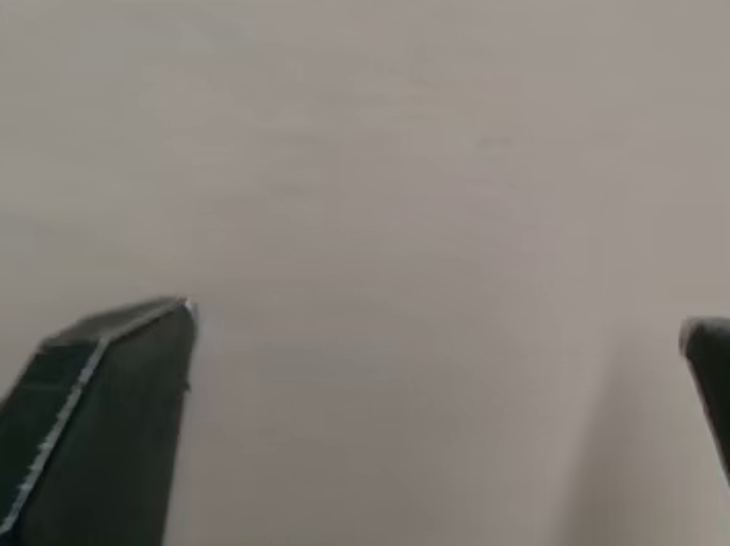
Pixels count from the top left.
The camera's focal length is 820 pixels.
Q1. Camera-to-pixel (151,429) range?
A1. 8.2 centimetres

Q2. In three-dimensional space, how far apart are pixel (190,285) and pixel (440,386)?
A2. 3.7 centimetres

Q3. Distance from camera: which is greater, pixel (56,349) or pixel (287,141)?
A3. Pixel (287,141)

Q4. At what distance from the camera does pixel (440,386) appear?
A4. 11.5 centimetres

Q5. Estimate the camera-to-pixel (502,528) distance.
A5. 11.2 centimetres

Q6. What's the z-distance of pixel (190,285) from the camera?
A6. 10.6 centimetres

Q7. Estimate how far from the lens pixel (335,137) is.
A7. 11.9 centimetres

